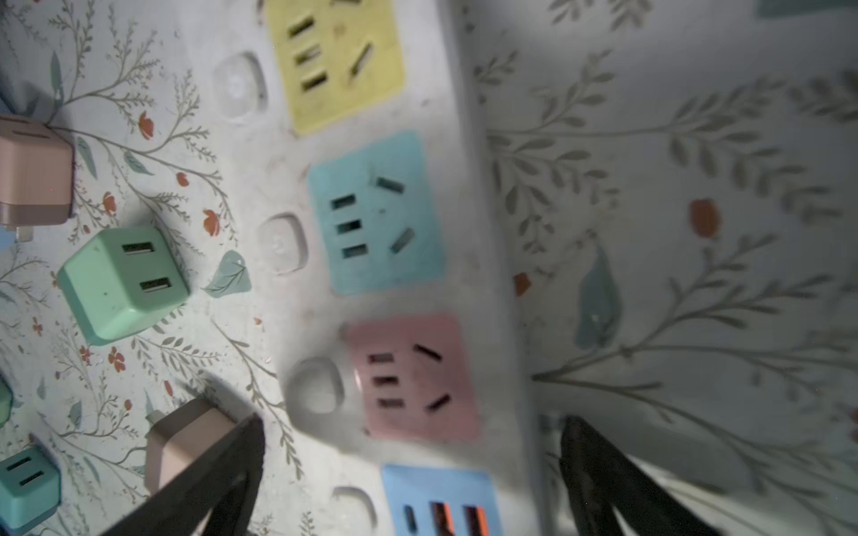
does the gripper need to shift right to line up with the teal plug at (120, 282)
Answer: no
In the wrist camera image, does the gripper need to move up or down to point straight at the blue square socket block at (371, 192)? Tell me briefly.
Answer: Move the hand up.
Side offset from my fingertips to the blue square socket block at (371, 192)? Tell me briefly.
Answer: That's 0.9 centimeters left.
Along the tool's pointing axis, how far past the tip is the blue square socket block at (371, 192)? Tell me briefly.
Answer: Estimated 1.4 centimeters.
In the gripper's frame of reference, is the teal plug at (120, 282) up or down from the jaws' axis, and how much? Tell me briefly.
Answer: Move the gripper 2.0 centimeters up.
